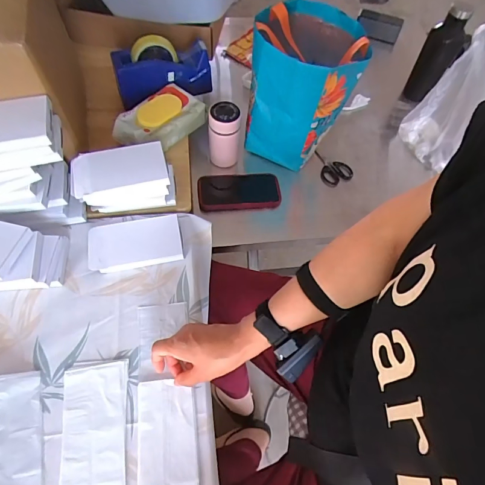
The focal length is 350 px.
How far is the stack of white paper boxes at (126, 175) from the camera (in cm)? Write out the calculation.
Opposite edges: (70, 188), (168, 170)
Real size ~ 18.0 cm
Size in pixels = sqrt((168 - 70)**2 + (188 - 170)**2) = 100 px
Depth = focal length * real size / size in pixels = 350 * 18.0 / 100 = 63.0 cm
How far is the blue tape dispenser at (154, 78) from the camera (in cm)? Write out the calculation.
Opposite edges: (116, 81), (209, 62)
Real size ~ 20.7 cm
Size in pixels = sqrt((209 - 116)**2 + (81 - 62)**2) = 95 px
Depth = focal length * real size / size in pixels = 350 * 20.7 / 95 = 76.3 cm
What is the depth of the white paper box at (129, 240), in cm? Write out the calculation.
Opposite edges: (87, 251), (181, 236)
Real size ~ 16.7 cm
Size in pixels = sqrt((181 - 87)**2 + (251 - 236)**2) = 95 px
Depth = focal length * real size / size in pixels = 350 * 16.7 / 95 = 61.5 cm
